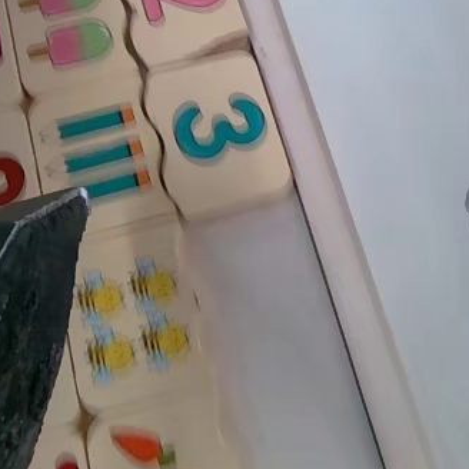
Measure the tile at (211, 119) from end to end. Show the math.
Actual size ≈ 3.6 cm
Endpoints: (197, 64), (235, 207)
Apparent size = √((235 − 197)² + (207 − 64)²) = 148 px
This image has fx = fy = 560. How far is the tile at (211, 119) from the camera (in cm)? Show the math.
Distance from the camera = focal length × actual size ÷ apparent size = 560 × 3.6 ÷ 148 = 13.6 cm
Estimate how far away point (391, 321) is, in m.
0.120
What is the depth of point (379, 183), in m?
0.129
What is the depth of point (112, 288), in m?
0.119
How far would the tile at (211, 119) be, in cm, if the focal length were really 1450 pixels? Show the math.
Distance from the camera = focal length × actual size ÷ apparent size = 1450 × 3.6 ÷ 148 = 35.3 cm
